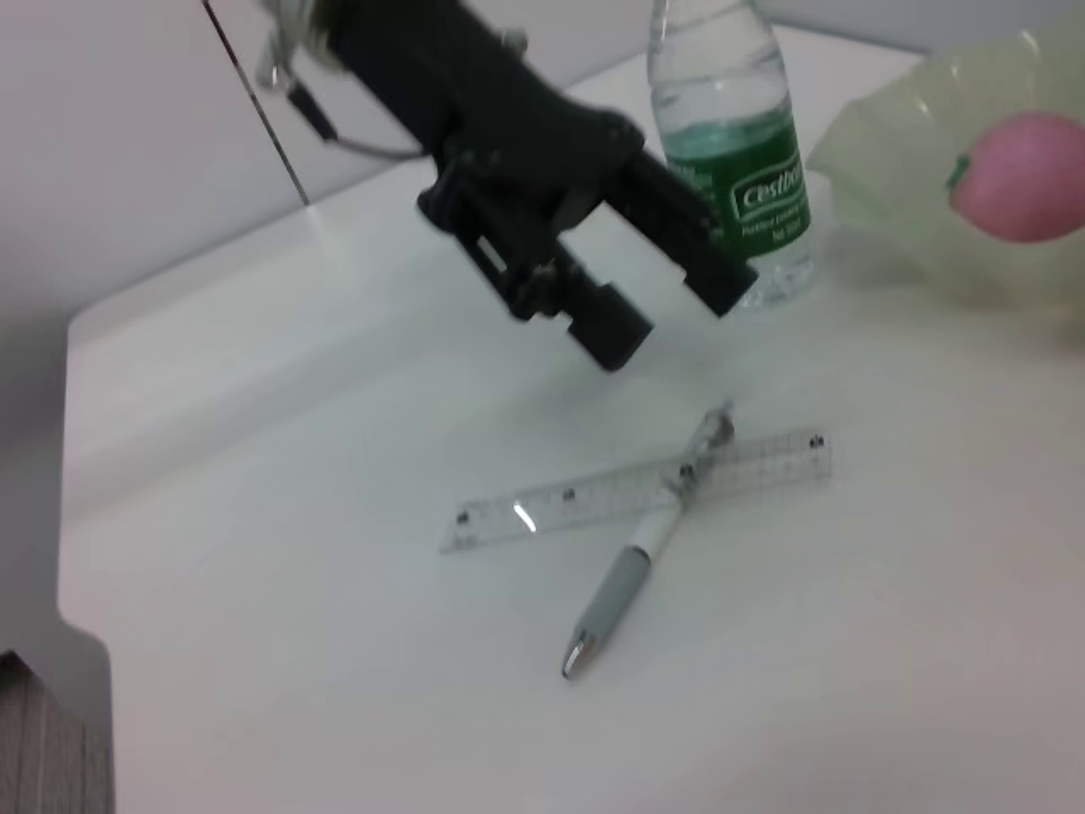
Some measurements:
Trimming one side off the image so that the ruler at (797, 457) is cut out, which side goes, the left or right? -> right
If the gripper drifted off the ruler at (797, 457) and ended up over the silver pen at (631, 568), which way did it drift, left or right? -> left
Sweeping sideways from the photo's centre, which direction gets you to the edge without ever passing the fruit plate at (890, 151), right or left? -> left
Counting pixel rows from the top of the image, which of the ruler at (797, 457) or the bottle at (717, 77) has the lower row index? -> the bottle
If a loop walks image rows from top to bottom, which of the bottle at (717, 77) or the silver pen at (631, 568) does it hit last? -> the silver pen
